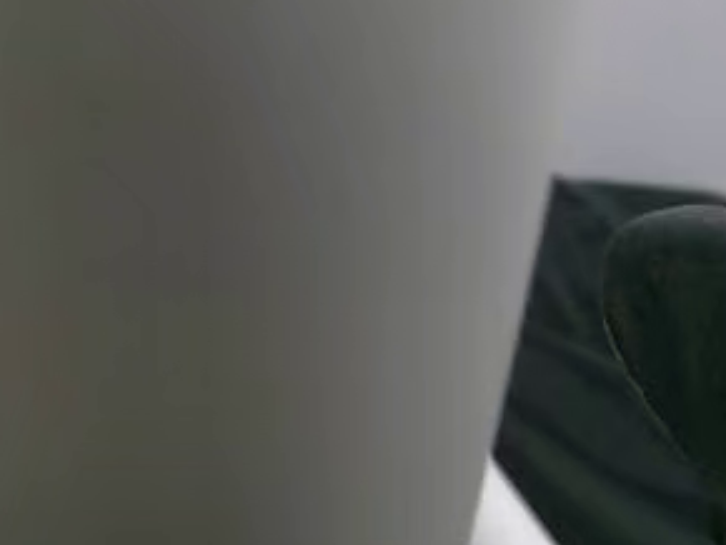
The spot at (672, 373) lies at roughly 3.4 inches from the camera.
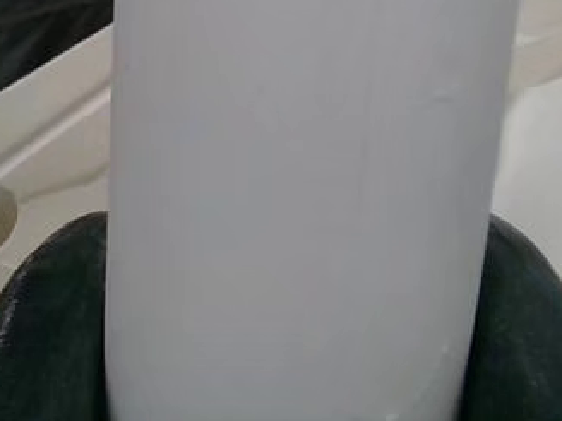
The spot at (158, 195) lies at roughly 2.3 inches from the camera.
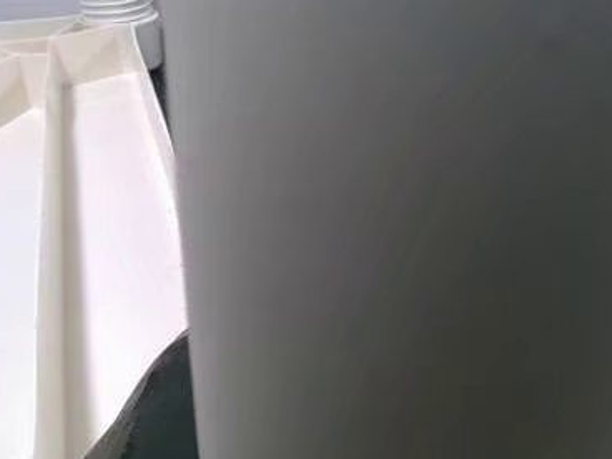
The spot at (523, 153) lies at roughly 1.9 inches from the camera.
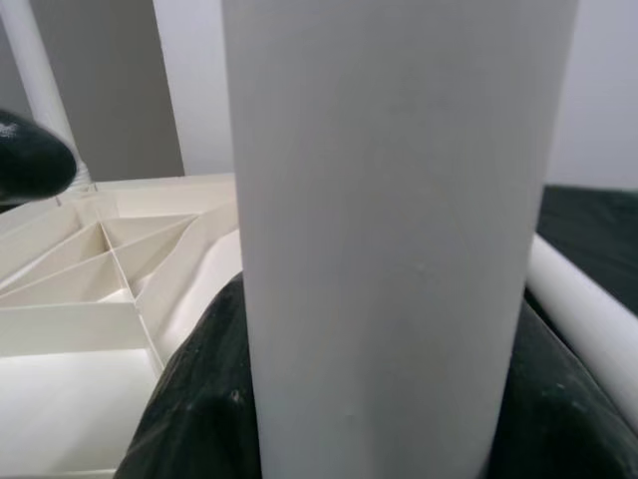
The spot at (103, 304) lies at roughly 10.4 inches from the camera.
